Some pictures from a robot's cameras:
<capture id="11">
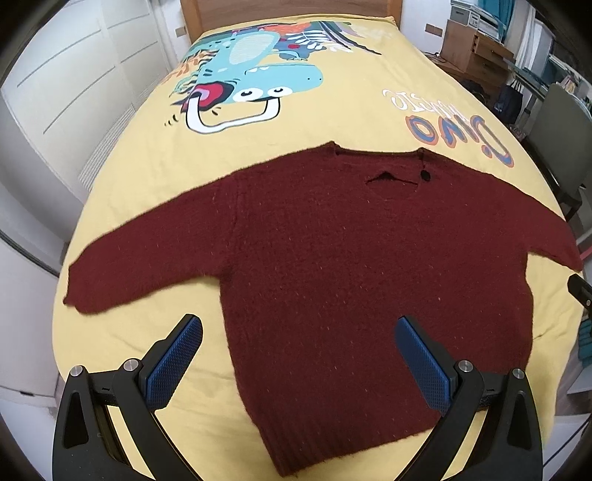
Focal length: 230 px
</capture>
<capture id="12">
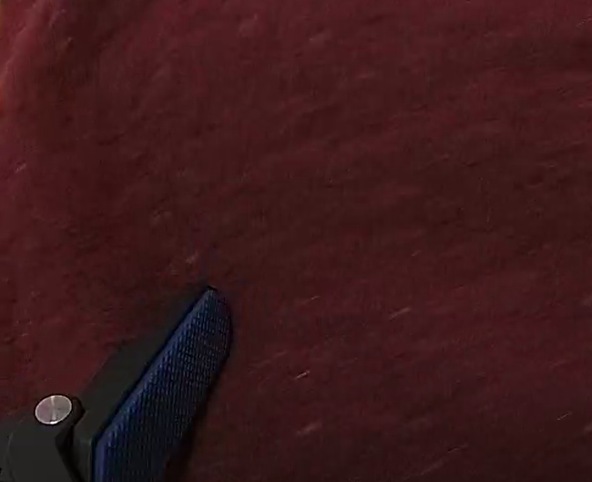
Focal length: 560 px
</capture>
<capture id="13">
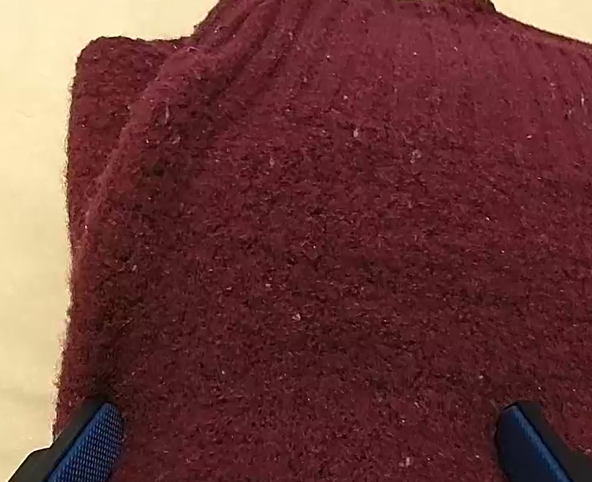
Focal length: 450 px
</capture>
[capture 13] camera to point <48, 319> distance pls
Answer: 4.6 inches
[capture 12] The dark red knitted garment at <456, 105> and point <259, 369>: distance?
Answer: 2.6 inches
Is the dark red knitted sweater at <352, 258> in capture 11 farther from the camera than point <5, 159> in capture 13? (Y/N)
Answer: Y
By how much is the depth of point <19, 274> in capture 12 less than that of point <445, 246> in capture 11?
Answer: 6.0 inches
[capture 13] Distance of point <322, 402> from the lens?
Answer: 3.9 inches
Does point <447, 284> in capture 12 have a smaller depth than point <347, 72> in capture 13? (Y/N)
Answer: Y
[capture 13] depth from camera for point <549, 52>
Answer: 6.5 inches
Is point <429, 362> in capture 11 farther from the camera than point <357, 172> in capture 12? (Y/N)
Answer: N
